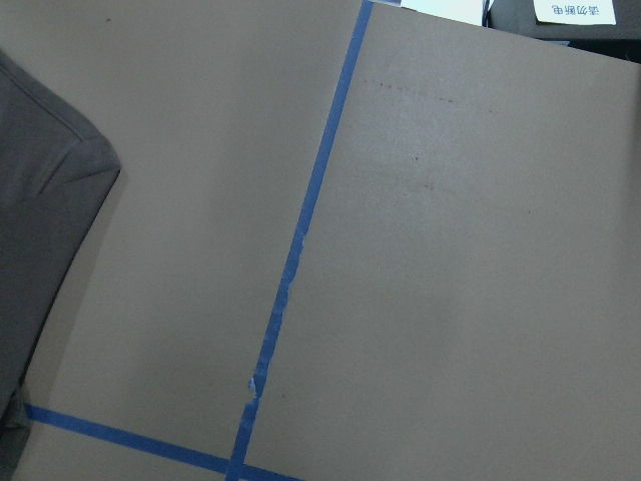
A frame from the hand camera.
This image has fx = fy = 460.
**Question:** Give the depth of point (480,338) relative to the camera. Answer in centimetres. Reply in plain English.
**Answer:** Maybe 35.8 centimeters.

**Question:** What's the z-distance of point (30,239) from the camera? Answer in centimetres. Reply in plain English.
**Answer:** 36.8 centimeters or so.

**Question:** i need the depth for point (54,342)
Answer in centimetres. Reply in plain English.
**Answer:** 35.2 centimeters.

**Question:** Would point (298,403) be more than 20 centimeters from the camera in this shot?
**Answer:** Yes.

